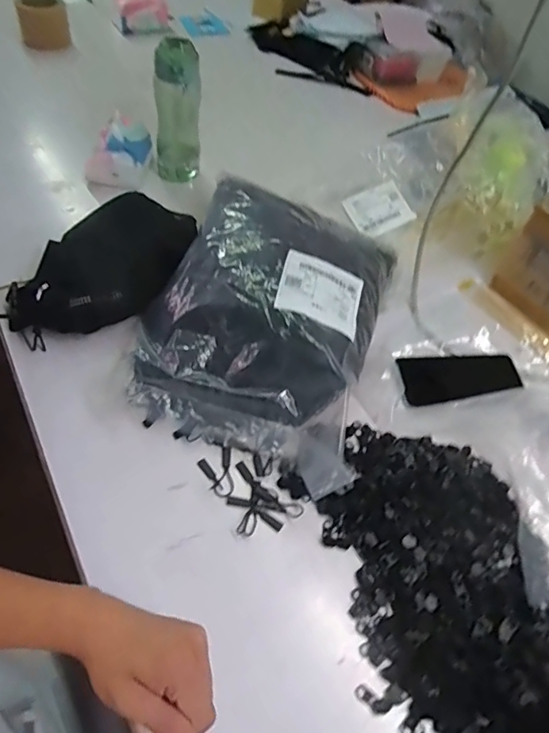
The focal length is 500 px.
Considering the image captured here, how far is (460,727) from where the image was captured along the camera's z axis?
0.423 metres

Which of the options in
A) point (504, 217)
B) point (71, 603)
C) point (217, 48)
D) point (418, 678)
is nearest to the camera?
point (71, 603)

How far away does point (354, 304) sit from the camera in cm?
58.6

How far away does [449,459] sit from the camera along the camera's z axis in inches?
22.57

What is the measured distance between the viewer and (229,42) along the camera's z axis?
1.220m

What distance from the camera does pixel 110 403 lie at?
0.563 meters

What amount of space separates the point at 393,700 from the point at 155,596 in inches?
8.78

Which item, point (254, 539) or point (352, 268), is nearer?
point (254, 539)

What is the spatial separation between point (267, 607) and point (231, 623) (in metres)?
0.036

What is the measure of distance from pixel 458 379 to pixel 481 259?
24.4 cm

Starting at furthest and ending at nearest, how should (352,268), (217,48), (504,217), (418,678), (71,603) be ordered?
(217,48) → (504,217) → (352,268) → (418,678) → (71,603)

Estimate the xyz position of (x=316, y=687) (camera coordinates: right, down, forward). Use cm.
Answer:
(3.6, 27.2, 43.8)

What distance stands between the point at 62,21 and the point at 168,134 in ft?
2.017

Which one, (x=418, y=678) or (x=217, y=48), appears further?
(x=217, y=48)

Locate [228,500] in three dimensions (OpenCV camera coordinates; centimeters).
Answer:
(-4.8, 13.7, 51.6)

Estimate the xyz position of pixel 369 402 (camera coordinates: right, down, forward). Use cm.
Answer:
(11.4, 4.2, 60.6)

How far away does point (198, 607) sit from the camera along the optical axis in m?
0.465

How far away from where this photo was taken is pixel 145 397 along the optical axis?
1.805 ft

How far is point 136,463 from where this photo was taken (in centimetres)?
53.7

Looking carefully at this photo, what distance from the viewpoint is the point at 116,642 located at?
1.131ft

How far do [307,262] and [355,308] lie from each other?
7.9 cm

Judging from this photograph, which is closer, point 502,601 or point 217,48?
point 502,601

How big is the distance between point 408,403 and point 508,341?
0.622 ft
